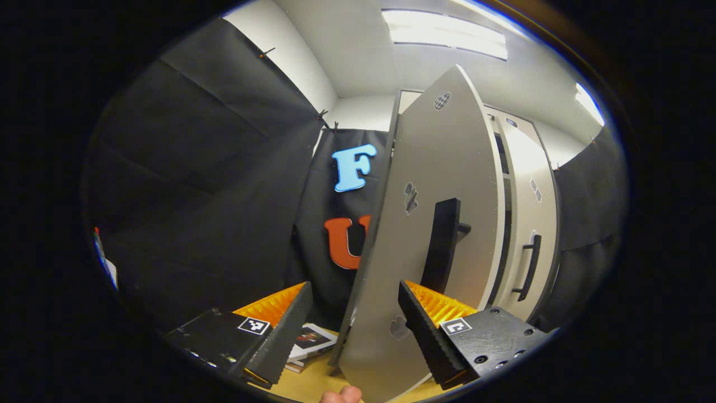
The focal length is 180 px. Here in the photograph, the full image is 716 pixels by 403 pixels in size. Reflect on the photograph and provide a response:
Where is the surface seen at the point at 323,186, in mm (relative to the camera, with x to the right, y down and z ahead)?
(-138, -80, 711)

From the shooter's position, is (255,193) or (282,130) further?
(282,130)

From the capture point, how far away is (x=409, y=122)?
10.26 inches

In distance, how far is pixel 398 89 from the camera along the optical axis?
1.076 feet

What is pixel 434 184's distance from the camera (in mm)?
173

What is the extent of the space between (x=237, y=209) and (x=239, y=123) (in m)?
0.279

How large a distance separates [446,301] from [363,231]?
527 millimetres

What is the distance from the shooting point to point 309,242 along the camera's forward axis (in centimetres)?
61.9

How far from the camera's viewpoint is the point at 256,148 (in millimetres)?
465

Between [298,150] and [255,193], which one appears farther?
[298,150]

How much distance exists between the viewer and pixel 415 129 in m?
0.238

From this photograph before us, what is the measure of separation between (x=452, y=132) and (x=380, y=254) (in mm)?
188

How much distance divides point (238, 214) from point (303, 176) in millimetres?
340

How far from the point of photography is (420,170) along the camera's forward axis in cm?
20.2

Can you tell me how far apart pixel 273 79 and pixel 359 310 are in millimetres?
749

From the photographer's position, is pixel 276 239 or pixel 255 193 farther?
pixel 276 239

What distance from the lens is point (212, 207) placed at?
342 mm

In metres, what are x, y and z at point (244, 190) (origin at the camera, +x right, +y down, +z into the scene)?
(-0.323, -0.045, 0.438)

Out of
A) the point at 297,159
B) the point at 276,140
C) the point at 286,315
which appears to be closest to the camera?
the point at 286,315

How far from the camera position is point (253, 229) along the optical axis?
0.466 m

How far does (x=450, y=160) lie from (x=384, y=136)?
667 mm

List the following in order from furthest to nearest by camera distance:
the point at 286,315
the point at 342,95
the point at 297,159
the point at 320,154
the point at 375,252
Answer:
the point at 342,95 → the point at 320,154 → the point at 297,159 → the point at 375,252 → the point at 286,315

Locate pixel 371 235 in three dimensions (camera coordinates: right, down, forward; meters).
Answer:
(0.020, 0.050, 0.245)
